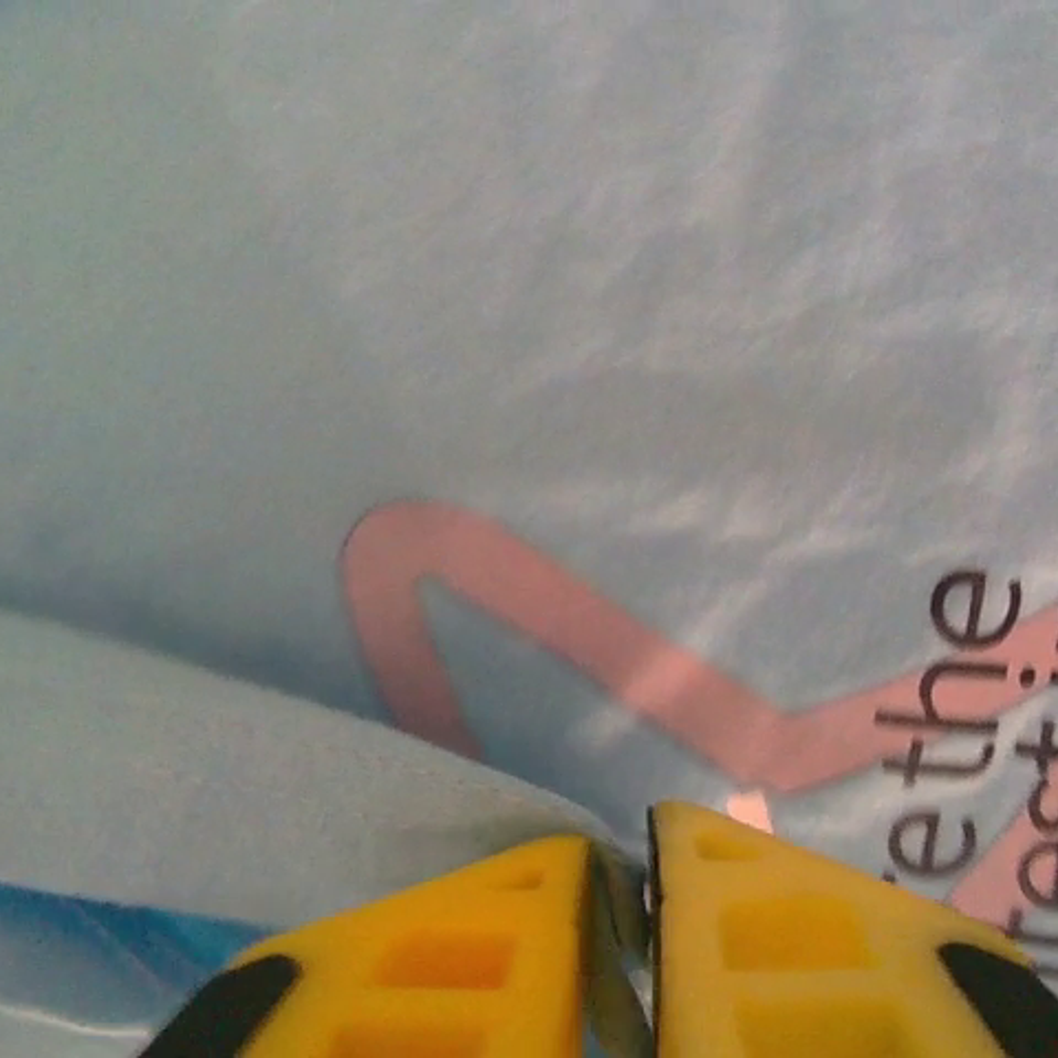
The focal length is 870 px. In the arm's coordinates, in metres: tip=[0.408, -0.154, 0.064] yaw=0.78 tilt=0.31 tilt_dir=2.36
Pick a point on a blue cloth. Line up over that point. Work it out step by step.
Blue cloth: pixel (243, 761)
Going straight down, the gripper lands at: (621, 701)
Error right in the image ~ -0.057 m
Error up in the image ~ -0.003 m
Image right, in the arm's axes = (cos(yaw), sin(yaw)) = (cos(0.78), sin(0.78)) = (0.711, 0.703)
Image up, in the arm's axes = (-sin(yaw), cos(yaw)) = (-0.703, 0.711)
Move = error right * image right + error up * image up = -0.057 * (0.711, 0.703) + (-0.003) * (-0.703, 0.711) = (-0.038, -0.042) m
Goal = tip + move = (0.408, -0.154) + (-0.038, -0.042) = (0.370, -0.196) m
Length of the move = sqrt((-0.038)**2 + (-0.042)**2) = 0.057 m
Lined up already (within 0.02 m)? 0.057 >= 0.02, so no
